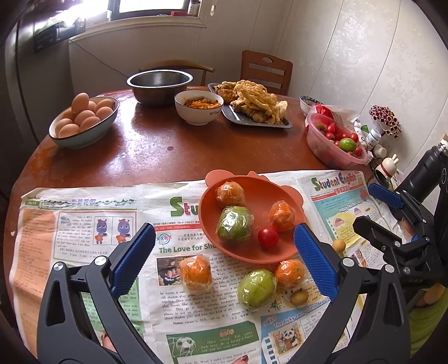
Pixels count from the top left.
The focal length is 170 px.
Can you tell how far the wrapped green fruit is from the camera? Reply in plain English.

Its depth is about 6.0 inches.

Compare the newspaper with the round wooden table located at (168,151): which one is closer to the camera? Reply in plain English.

The newspaper is closer.

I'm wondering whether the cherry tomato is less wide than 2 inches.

yes

